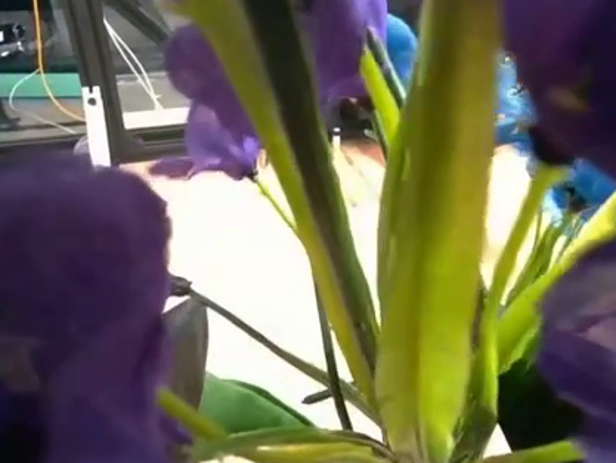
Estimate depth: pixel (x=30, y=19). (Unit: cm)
That's 297.4 cm.
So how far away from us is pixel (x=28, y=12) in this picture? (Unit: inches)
I'd estimate 116.3 in.
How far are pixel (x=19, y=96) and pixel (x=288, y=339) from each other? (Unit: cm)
My estimate is 325.6 cm.
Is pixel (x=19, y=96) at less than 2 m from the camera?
No
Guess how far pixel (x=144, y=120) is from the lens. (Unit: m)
Pixel (x=144, y=120) sits about 0.719 m away.
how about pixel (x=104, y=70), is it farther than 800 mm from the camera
No
